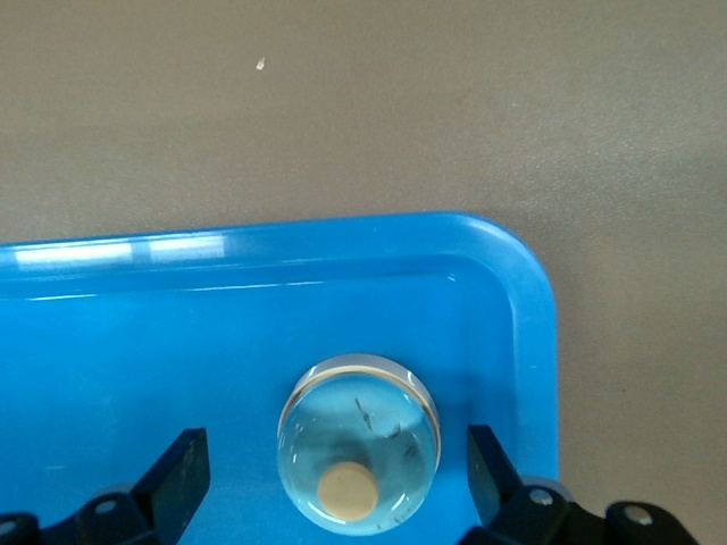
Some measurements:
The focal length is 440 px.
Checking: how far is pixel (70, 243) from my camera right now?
About 148 mm from the camera.
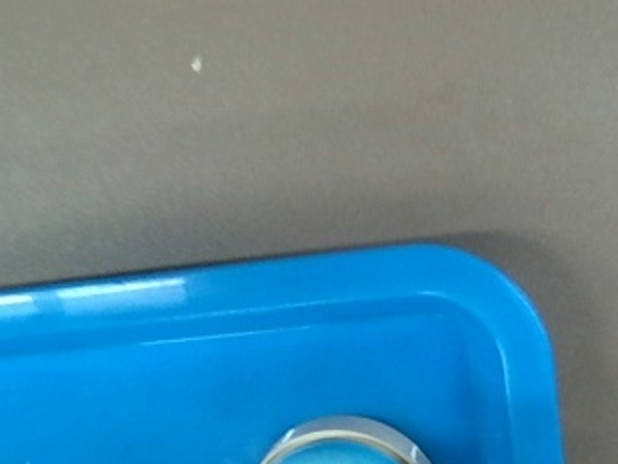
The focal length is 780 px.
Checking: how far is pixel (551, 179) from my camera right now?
About 229 mm from the camera.
